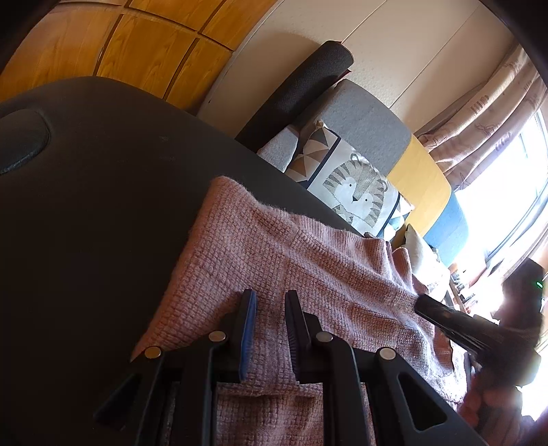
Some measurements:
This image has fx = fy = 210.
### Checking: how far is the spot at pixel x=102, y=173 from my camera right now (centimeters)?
Close to 13.2 centimeters.

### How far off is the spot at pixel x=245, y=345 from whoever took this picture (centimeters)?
Maybe 8.0 centimeters.

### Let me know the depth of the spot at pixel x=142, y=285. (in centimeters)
Looks like 10.6 centimeters.

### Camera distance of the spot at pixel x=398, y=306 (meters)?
0.183 meters.

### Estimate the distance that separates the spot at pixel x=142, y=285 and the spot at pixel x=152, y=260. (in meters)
approx 0.019 meters

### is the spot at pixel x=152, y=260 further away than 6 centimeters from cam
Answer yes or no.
Yes

